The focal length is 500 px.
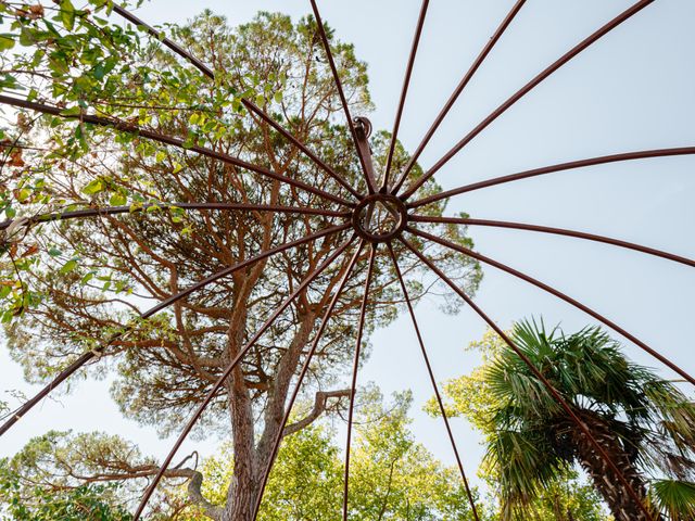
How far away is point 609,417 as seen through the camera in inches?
202

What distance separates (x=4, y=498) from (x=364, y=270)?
5419 millimetres

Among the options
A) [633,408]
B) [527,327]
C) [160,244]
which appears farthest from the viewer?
[160,244]

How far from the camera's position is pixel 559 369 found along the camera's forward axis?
5.58 meters

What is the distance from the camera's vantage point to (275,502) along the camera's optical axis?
404 inches

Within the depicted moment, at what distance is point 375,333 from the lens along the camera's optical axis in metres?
9.35

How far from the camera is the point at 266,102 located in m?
2.52

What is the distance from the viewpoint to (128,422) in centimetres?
839

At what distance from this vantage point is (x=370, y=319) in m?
9.18

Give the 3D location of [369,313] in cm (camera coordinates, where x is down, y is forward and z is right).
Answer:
(96, 899, 40)

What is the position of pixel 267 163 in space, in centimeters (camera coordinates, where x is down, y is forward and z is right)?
(-143, 728, -117)

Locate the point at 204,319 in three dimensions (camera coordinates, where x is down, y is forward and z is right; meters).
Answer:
(0.99, 8.27, -2.38)

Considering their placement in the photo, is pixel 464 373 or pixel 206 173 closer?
pixel 206 173

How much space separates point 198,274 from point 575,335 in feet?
17.4

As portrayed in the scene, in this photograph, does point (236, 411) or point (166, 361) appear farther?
point (166, 361)

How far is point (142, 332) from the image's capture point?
2998 mm

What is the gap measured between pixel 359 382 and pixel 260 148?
16.3 feet

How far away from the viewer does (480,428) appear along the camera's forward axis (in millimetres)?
11867

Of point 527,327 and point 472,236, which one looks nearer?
point 527,327

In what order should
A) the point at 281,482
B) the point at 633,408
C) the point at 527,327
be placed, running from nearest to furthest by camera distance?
the point at 633,408 → the point at 527,327 → the point at 281,482

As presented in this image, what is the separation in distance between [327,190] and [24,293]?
18.7ft

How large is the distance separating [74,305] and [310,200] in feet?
11.6

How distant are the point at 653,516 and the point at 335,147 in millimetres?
5854
